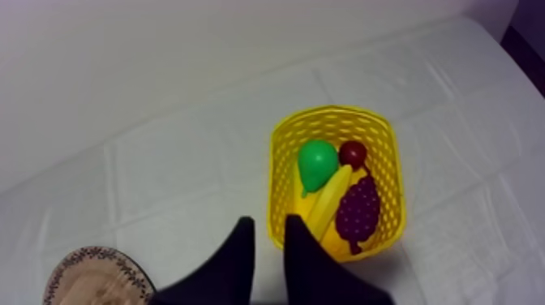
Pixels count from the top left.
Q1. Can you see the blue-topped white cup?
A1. no

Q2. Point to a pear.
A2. (316, 162)

